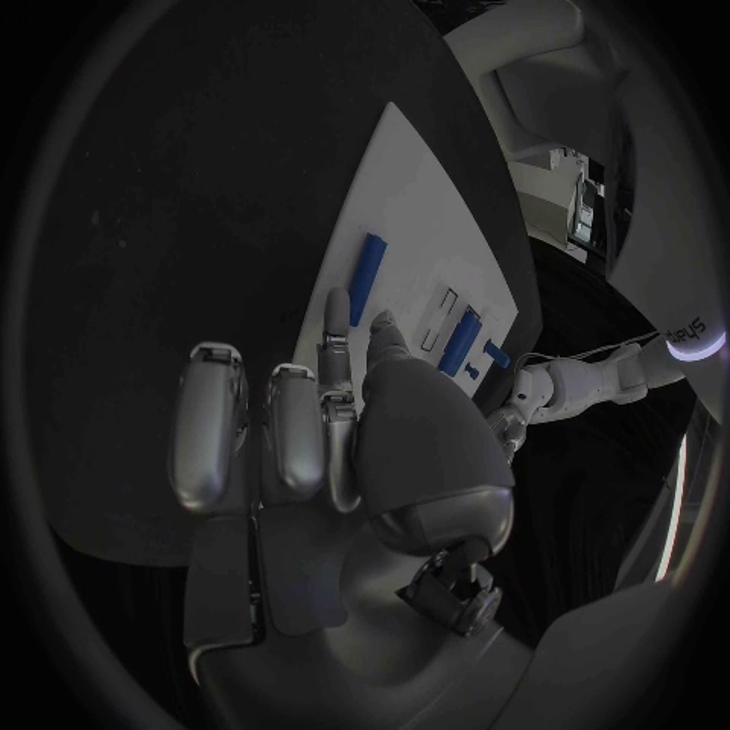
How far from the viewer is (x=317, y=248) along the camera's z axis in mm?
121

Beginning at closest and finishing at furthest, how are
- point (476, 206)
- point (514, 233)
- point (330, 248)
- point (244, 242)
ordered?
point (244, 242) → point (330, 248) → point (476, 206) → point (514, 233)

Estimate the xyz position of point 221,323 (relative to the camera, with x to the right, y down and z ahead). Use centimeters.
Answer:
(-8.9, -2.0, 11.1)

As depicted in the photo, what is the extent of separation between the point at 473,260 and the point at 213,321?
24.3 cm

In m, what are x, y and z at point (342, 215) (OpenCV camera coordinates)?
(-0.012, -0.074, 0.117)

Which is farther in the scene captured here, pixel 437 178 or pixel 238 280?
pixel 437 178

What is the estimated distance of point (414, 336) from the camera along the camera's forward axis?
20.2 cm

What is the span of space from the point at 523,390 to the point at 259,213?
507mm

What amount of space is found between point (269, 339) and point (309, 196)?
79 millimetres

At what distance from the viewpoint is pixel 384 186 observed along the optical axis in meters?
0.118

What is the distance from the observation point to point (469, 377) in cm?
31.5

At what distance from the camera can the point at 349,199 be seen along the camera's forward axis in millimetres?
113

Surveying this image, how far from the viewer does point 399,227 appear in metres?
0.138

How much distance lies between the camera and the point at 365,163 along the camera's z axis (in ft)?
0.348

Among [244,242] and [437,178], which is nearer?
[244,242]

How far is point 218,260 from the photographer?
95mm

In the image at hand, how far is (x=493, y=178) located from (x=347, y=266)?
18.6cm

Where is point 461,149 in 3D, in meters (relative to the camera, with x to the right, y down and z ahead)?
(0.087, -0.147, 0.128)

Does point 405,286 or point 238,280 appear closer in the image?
point 238,280

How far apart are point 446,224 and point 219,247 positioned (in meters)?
0.174

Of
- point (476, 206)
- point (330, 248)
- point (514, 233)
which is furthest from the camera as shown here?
point (514, 233)

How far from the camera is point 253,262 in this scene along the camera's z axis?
0.106 m

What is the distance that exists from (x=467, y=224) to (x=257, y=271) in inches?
7.41
